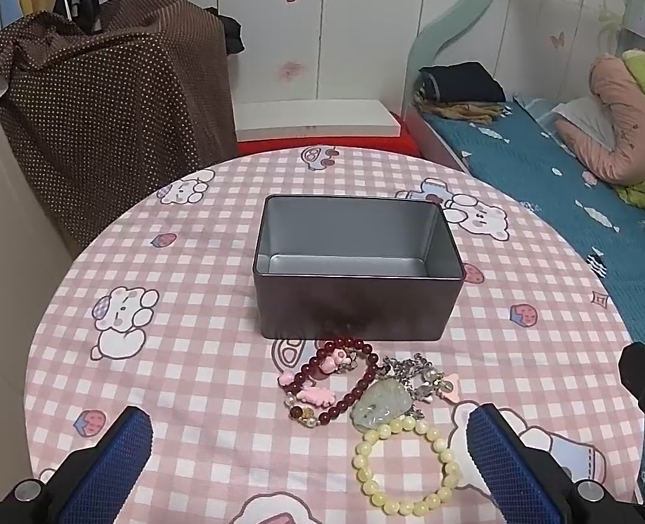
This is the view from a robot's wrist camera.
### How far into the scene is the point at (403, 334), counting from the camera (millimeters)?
291 mm

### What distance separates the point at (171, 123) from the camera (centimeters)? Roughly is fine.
80 cm

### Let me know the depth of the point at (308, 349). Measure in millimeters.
291 mm

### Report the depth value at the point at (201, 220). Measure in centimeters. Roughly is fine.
41 cm

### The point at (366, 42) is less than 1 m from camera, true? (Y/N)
N

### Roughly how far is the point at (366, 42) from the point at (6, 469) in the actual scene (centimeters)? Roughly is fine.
184 cm

